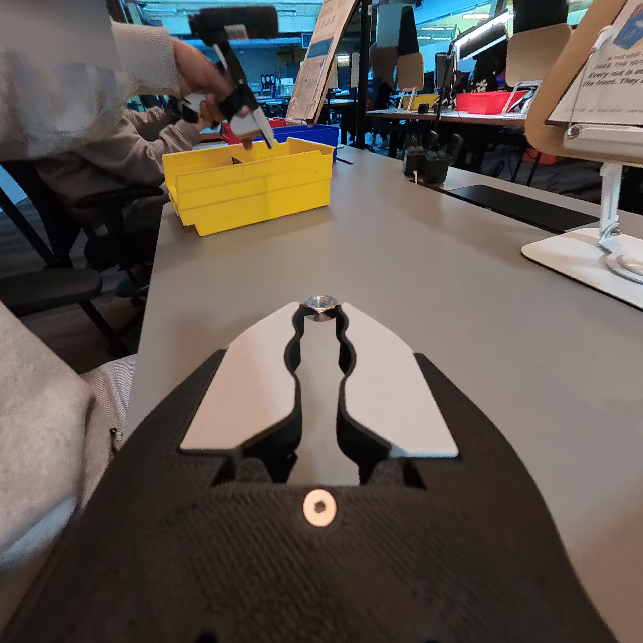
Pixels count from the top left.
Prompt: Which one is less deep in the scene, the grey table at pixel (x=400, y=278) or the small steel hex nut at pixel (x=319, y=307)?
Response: The small steel hex nut.

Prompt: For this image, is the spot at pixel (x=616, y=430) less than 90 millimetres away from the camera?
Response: no

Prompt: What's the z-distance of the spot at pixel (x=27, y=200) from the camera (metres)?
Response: Depth: 3.414 metres.

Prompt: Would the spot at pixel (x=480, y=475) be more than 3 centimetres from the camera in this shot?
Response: yes

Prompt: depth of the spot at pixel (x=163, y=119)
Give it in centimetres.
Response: Its depth is about 98.4 centimetres.

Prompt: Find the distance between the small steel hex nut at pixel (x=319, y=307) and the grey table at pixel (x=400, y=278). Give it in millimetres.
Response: I'd say 232 millimetres.

